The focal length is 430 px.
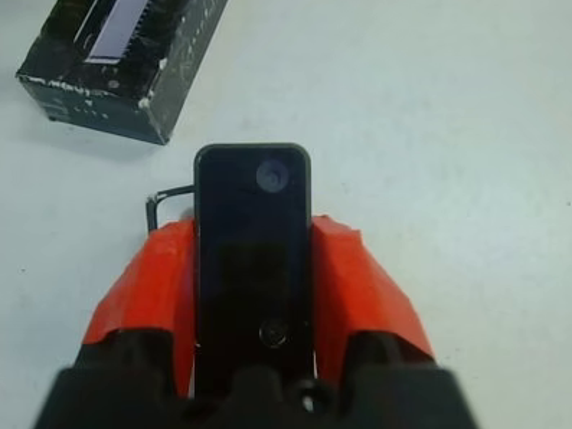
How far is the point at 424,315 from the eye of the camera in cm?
13.8

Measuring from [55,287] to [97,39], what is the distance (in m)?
0.090

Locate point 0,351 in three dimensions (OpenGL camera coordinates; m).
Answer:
(-0.098, -0.047, -0.135)

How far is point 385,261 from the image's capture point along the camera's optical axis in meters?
0.146

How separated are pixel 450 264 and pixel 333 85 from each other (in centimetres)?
8.1

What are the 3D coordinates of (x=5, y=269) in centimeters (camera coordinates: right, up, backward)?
(-10.2, -2.0, -14.8)

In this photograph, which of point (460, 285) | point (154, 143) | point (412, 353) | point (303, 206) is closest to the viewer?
point (412, 353)

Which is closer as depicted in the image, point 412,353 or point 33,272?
point 412,353

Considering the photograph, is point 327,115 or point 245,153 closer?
point 245,153

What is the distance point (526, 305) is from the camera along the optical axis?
139 millimetres

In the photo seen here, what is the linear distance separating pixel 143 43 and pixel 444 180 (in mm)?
116

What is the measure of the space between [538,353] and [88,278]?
0.487ft

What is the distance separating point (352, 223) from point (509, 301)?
0.180 feet

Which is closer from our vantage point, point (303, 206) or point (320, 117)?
point (303, 206)

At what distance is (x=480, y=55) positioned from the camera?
7.10 inches

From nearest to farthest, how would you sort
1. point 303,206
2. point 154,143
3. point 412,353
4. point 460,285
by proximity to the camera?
point 412,353, point 303,206, point 460,285, point 154,143

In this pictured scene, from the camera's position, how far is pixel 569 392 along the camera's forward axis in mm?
128

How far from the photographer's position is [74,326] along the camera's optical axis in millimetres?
139

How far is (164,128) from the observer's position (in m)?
0.163

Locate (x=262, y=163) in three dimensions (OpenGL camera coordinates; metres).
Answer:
(-0.006, 0.013, -0.114)

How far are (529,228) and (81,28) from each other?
0.172 metres

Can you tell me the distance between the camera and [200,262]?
11.0cm

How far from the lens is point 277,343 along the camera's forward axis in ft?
0.351
